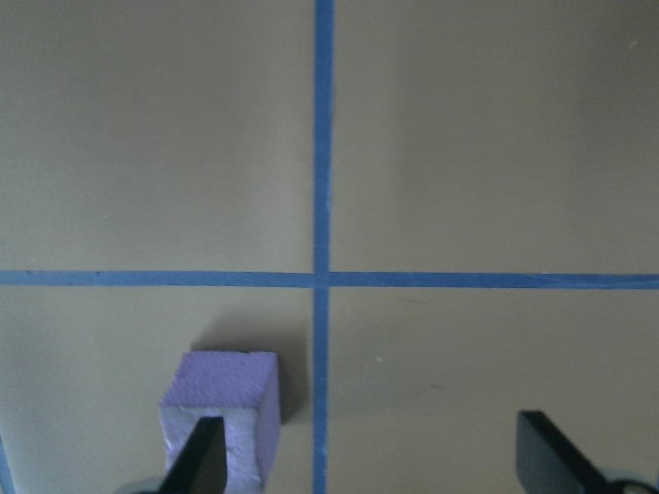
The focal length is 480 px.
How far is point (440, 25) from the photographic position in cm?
24.2

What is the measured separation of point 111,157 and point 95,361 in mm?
139

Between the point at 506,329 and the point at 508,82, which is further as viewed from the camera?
the point at 506,329

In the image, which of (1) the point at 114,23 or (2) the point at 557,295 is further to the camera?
(2) the point at 557,295

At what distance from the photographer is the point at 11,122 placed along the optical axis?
267 mm

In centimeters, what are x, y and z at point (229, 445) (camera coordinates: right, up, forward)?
(-5.7, -10.8, 25.9)

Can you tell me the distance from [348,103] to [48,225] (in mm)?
193

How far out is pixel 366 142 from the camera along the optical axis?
26.3cm

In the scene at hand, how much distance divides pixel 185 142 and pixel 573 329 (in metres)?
0.259

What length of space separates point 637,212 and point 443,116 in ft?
0.412

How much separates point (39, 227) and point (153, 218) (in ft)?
0.234

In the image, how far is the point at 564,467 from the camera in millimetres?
113

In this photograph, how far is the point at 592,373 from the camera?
1.004ft

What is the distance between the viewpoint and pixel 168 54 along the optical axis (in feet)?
0.825

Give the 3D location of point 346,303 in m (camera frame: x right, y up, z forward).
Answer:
(0.008, -0.035, 0.296)

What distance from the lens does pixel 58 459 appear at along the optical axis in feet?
1.138

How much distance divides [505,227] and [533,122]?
6.0 cm

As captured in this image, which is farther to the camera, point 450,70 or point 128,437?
point 128,437

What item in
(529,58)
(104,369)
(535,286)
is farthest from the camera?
(104,369)

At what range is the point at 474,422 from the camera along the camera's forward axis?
0.322m

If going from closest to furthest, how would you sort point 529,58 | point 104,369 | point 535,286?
point 529,58
point 535,286
point 104,369

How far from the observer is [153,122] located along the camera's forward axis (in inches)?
10.38

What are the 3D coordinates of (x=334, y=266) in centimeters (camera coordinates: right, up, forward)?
(0.0, -1.2, 28.8)
